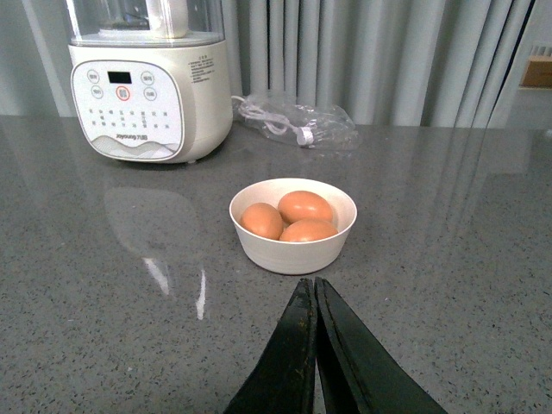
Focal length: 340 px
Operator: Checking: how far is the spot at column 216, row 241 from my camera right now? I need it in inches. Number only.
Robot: 14.0
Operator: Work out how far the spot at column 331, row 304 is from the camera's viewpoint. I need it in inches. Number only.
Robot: 3.4
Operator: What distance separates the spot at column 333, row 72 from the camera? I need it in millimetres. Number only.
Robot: 671
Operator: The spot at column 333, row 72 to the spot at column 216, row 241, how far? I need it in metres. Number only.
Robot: 0.470
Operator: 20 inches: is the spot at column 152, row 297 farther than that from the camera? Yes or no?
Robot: no
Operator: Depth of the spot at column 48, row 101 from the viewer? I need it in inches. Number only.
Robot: 30.2
